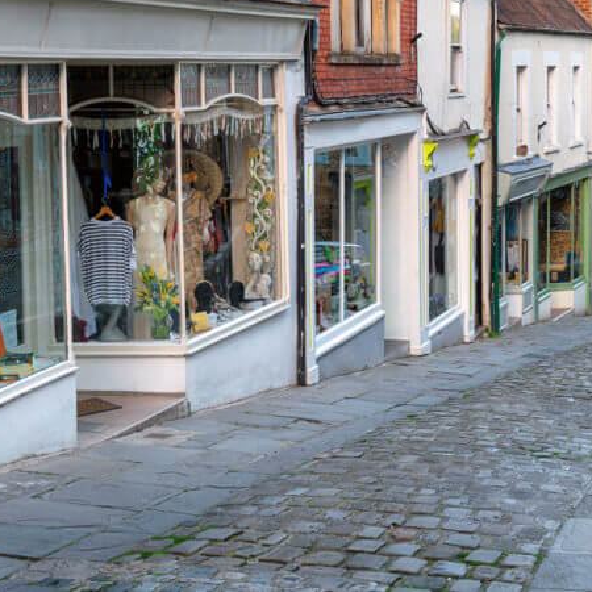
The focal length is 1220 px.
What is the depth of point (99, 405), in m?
10.047
